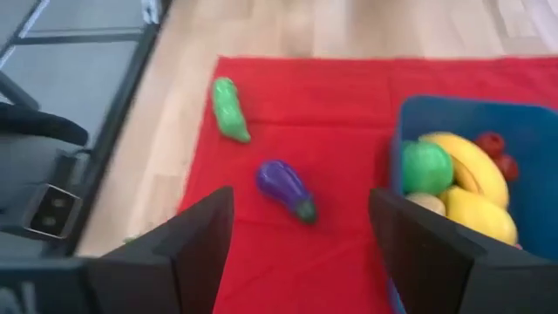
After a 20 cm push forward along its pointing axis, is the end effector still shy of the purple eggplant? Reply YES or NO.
NO
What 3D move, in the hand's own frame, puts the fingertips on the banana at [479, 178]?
16.6 cm right, then 4.9 cm down, then 12.6 cm forward
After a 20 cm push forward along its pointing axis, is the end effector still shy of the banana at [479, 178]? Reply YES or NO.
NO
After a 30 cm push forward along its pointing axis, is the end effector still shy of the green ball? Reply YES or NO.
NO
